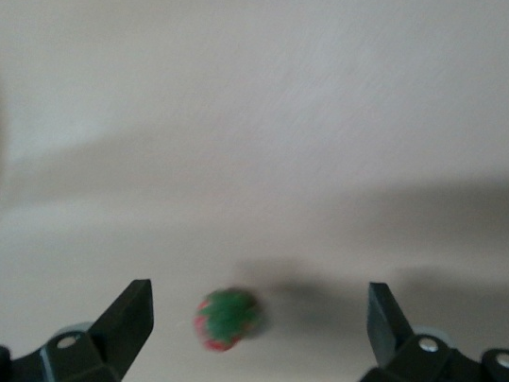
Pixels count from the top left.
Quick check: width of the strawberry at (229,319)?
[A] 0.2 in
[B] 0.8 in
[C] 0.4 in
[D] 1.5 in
[D] 1.5 in

